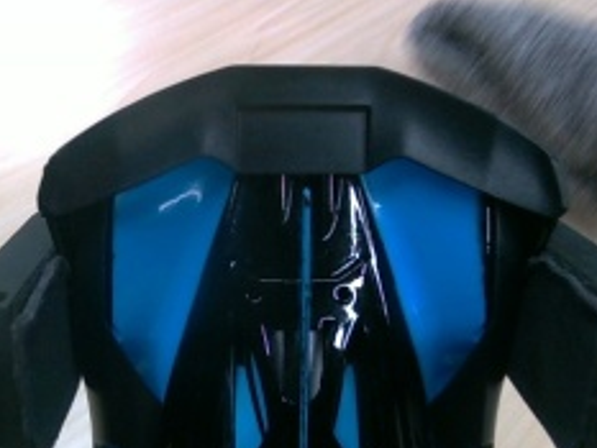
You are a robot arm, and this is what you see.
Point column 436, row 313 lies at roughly 8 cm from the camera.
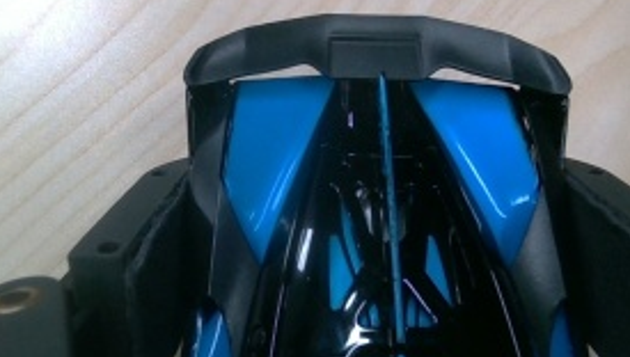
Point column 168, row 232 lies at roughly 7 cm from the camera.
